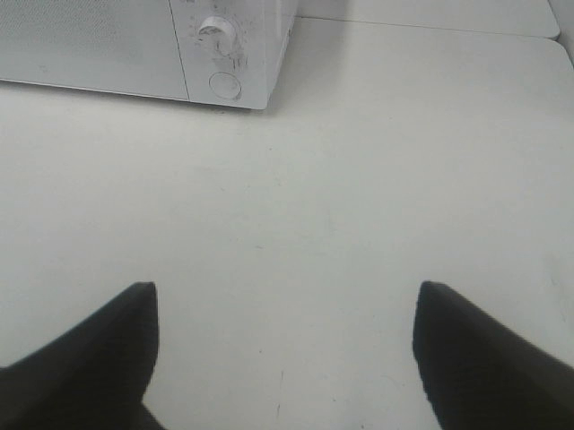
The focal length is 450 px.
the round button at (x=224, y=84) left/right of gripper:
left
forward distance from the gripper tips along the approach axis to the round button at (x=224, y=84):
416 mm
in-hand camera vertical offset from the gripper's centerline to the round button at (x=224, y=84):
up by 12 mm
